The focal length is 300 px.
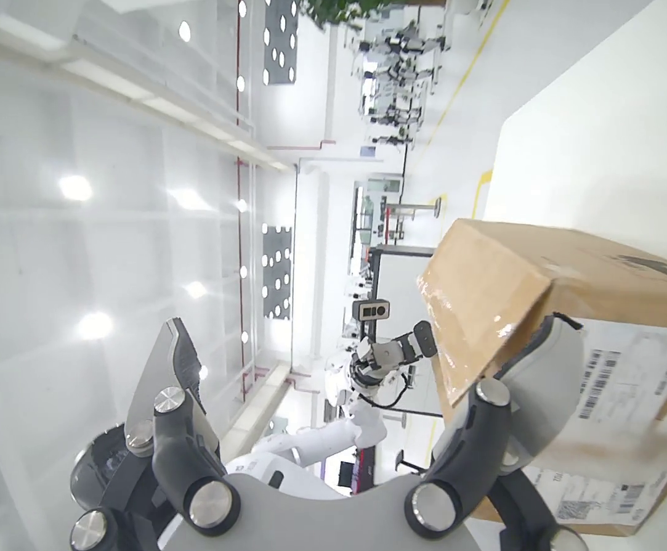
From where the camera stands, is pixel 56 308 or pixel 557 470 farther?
pixel 56 308

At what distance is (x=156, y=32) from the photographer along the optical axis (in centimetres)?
420.3

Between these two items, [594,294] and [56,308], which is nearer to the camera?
[594,294]

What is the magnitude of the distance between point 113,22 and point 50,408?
4898 millimetres

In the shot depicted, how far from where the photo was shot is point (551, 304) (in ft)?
0.61

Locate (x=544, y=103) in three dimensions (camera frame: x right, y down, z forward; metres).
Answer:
(0.381, -0.308, 0.530)

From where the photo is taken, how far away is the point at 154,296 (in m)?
4.79

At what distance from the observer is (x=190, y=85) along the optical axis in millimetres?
4868

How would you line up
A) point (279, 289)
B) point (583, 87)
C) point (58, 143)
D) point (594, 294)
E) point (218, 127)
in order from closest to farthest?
point (594, 294) < point (583, 87) < point (58, 143) < point (218, 127) < point (279, 289)

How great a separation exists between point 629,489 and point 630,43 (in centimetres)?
46.5

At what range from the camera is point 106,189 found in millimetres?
4026

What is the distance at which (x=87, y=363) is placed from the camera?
394.1 cm

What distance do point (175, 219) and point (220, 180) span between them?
53.25 inches

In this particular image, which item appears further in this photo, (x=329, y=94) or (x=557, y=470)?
(x=329, y=94)

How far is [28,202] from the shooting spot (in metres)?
3.28

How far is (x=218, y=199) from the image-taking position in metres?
5.91

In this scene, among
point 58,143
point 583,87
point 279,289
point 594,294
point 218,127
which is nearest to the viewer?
point 594,294

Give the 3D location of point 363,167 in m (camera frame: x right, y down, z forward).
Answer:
(0.606, -2.024, 5.854)

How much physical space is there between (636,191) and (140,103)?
17.611 feet

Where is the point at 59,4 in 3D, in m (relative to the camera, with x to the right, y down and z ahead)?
(-2.644, -2.624, 2.665)

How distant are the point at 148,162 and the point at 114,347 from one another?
9.131 feet

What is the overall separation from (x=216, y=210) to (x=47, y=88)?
2.96 meters

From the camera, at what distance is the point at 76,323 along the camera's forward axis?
380.0cm
